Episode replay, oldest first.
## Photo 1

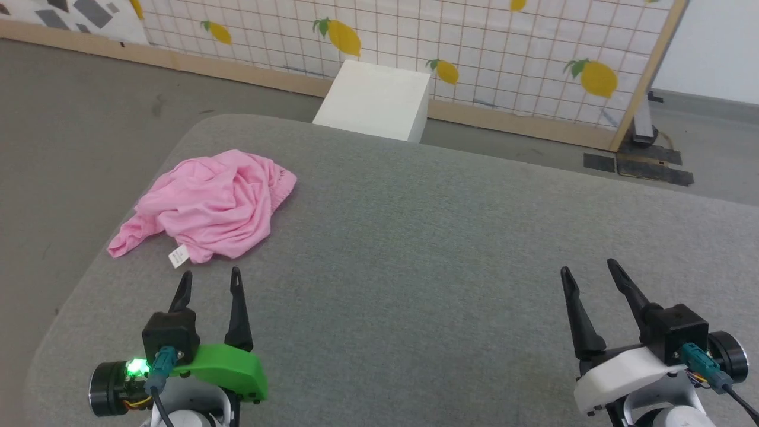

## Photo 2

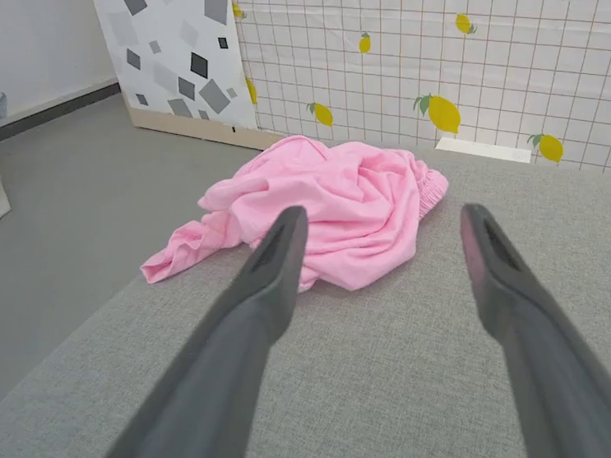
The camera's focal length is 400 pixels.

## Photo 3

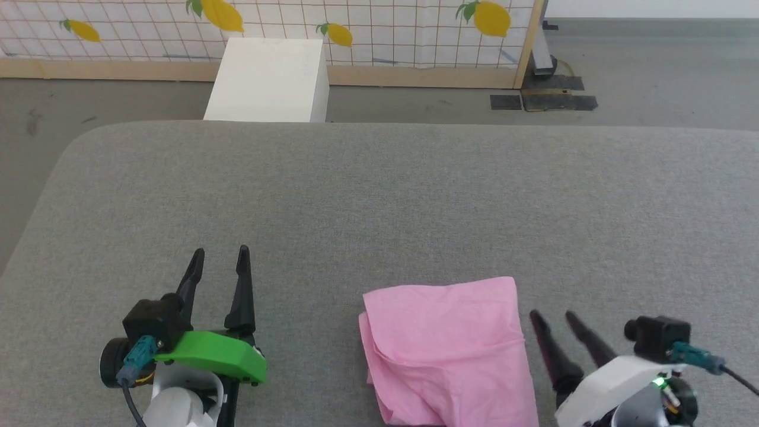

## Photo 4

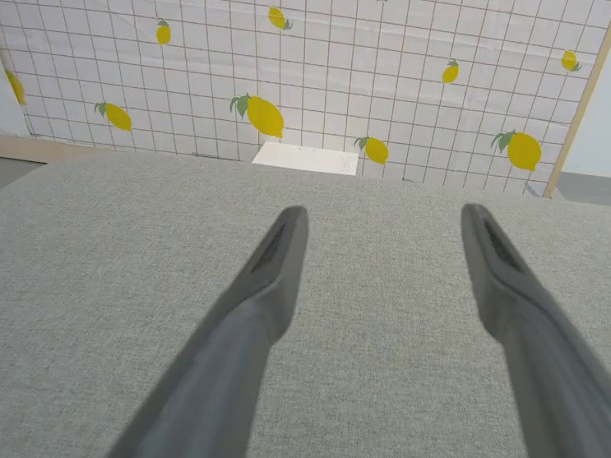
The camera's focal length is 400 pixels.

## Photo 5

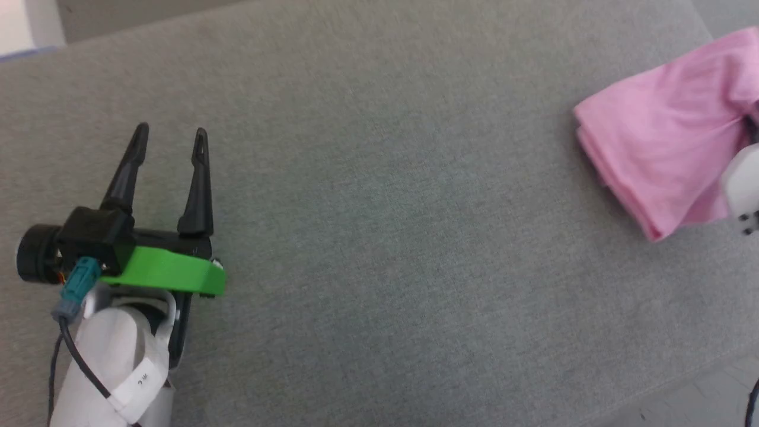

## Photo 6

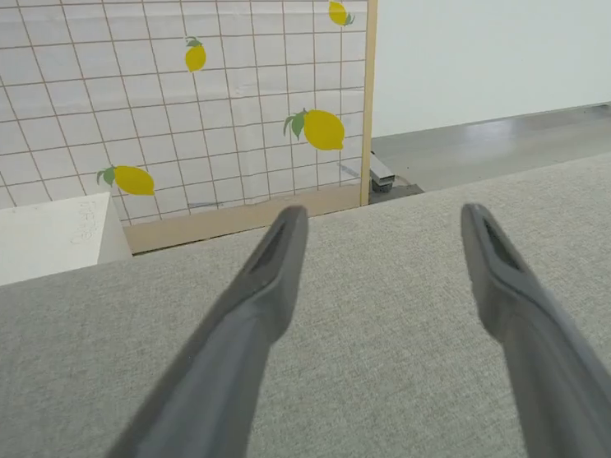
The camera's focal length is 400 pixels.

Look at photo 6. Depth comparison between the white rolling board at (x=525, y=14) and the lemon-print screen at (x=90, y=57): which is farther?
The white rolling board
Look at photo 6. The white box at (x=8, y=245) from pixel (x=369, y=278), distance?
Around 0.597 m
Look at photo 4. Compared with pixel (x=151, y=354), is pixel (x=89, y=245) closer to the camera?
Nope
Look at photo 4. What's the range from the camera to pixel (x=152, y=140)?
Around 0.994 m
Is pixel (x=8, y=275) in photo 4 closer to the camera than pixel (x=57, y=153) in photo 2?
Yep
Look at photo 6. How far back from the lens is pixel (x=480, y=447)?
Around 0.148 m
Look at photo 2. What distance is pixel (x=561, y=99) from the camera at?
Around 0.772 m
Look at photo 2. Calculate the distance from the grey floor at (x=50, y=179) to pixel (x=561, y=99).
Around 1.472 m
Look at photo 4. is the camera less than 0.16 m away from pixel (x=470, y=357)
Nope
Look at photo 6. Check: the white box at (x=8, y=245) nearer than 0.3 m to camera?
Nope
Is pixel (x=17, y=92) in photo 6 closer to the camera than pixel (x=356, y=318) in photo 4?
Nope
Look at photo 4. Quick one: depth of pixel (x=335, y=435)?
Around 0.199 m
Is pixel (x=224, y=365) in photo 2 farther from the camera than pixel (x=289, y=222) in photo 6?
Nope
